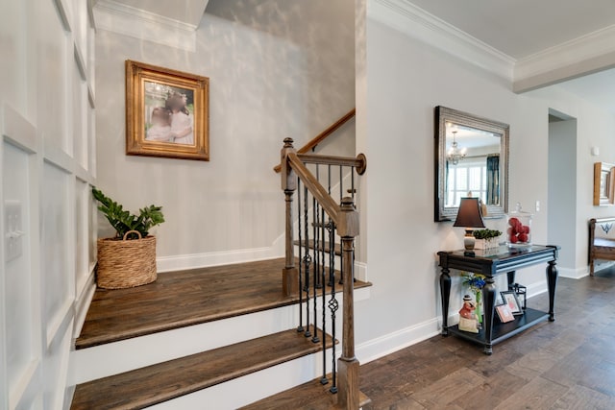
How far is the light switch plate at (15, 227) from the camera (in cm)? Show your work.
Edge pixels: (13, 200), (13, 260)
Real size ~ 13.3 cm
Apparent size = 260 - 200 = 60 px
Focal length ~ 310 px
Depth = focal length * real size / apparent size = 310 * 13.3 / 60 = 68.7 cm
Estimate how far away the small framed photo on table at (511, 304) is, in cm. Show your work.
Edge pixels: (507, 291), (516, 315)
Real size ~ 25.5 cm
Apparent size = sqrt((516 - 507)**2 + (315 - 291)**2) = 26 px
Depth = focal length * real size / apparent size = 310 * 25.5 / 26 = 304.0 cm
